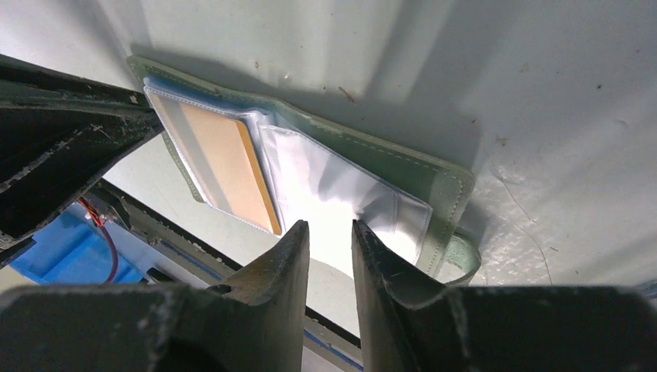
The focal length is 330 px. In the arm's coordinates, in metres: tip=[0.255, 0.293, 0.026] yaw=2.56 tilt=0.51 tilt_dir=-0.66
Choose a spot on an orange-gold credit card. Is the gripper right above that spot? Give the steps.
Orange-gold credit card: pixel (211, 137)
Spot straight below the gripper: (339, 212)
Offset right in the picture ≈ -0.064 m
Offset up in the picture ≈ 0.024 m
Picture right, in the arm's axes = (cos(yaw), sin(yaw)) = (cos(2.56), sin(2.56)) = (-0.836, 0.549)
Picture up, in the arm's axes = (-sin(yaw), cos(yaw)) = (-0.549, -0.836)
Move = offset right × picture right + offset up × picture up = -0.064 × (-0.836, 0.549) + 0.024 × (-0.549, -0.836) = (0.040, -0.055) m
New position = tip + move = (0.255, 0.293) + (0.040, -0.055) = (0.295, 0.238) m
Distance to move = √(0.040² + (-0.055)²) = 0.068 m
Lined up (within 0.02 m)? 0.068 ≥ 0.02, so no
